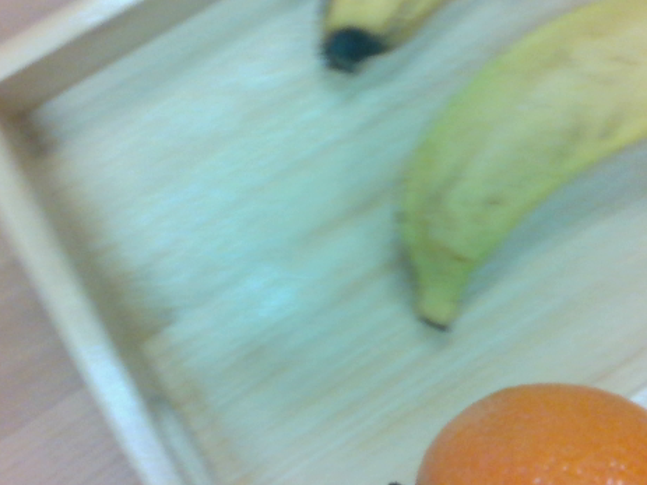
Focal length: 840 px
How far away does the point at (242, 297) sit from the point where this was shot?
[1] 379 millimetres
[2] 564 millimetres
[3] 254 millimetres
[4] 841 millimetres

3

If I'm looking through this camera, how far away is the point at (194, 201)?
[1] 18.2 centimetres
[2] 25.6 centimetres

2

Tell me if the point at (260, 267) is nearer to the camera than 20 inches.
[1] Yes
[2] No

1

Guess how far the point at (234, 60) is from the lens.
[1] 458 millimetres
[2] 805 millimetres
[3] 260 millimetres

3

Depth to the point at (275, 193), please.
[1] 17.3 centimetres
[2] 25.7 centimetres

2

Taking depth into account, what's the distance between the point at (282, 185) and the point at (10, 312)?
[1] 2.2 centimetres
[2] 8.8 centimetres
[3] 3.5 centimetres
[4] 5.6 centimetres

2

